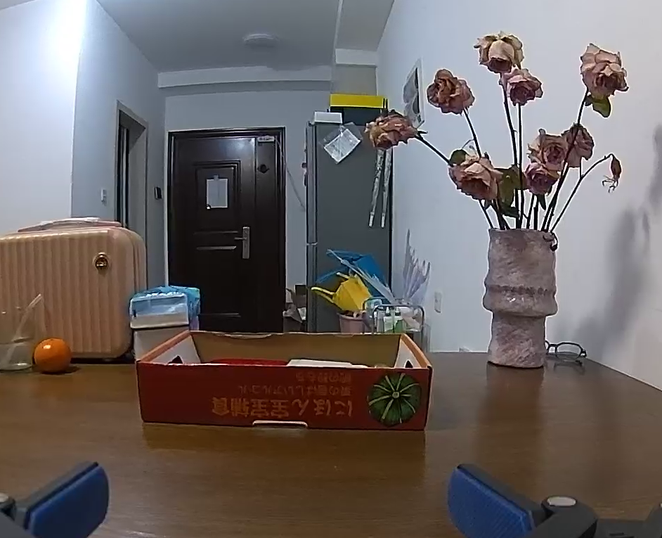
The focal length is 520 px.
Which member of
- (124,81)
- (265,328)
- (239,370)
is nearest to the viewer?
(239,370)

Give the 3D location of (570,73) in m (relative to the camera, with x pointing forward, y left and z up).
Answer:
(1.031, -0.539, 0.452)

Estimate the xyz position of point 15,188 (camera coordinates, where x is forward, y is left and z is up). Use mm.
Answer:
(2853, 1959, 572)

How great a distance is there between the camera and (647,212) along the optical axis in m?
0.784

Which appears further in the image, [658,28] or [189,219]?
[189,219]

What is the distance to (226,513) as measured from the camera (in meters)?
0.357

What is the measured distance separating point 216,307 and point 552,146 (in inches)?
187.05

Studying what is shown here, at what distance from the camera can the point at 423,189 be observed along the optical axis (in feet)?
8.496

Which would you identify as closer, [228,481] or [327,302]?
[228,481]

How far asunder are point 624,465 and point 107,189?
375.8 cm

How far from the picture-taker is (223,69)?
15.983 feet

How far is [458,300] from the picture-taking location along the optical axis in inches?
78.24

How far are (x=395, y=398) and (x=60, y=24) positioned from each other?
3.450 m

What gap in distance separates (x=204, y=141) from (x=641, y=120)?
4.846m

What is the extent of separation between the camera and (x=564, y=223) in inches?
43.52

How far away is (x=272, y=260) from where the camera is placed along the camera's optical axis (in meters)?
5.235

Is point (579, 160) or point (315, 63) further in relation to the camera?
point (315, 63)

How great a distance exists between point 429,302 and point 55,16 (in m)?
2.971

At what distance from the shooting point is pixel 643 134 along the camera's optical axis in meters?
0.781

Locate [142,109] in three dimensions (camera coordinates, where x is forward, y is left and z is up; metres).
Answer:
(4.343, 1.647, 1.480)

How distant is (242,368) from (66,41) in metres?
3.252

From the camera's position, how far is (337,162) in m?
3.475

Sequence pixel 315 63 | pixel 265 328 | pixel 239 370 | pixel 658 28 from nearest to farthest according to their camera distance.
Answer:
pixel 239 370 < pixel 658 28 < pixel 315 63 < pixel 265 328
